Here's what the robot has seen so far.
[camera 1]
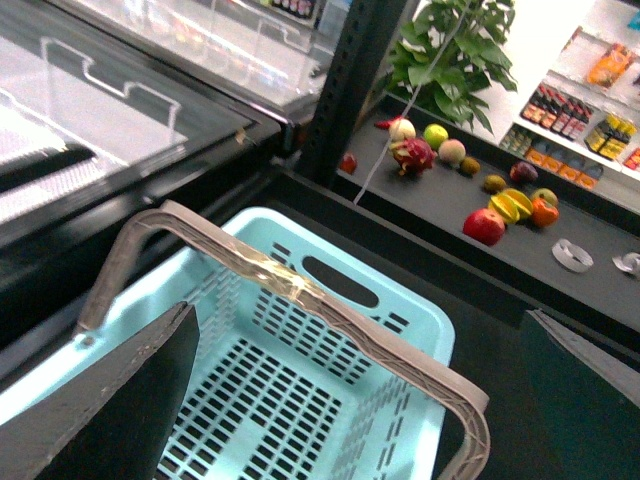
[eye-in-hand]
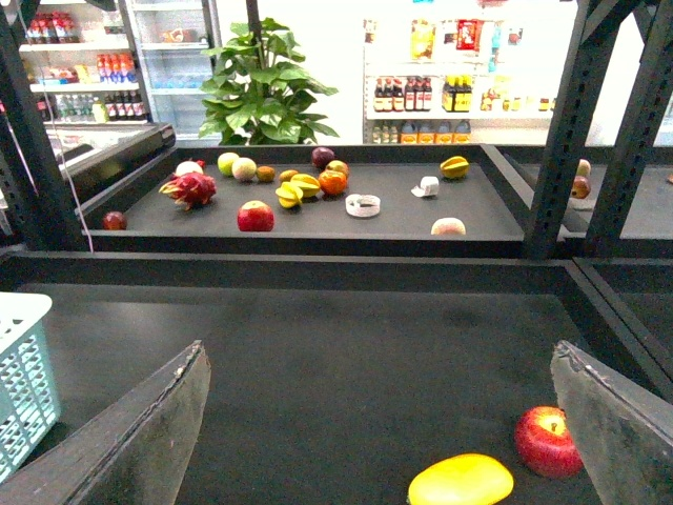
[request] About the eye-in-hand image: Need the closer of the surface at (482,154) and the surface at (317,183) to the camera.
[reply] The surface at (317,183).
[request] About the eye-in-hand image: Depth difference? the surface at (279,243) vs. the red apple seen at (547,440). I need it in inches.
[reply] 17.1 inches.
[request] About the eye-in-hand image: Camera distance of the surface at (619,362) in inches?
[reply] 24.5 inches.
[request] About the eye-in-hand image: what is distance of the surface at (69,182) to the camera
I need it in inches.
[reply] 39.2 inches.
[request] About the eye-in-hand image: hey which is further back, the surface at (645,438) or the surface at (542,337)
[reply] The surface at (542,337).
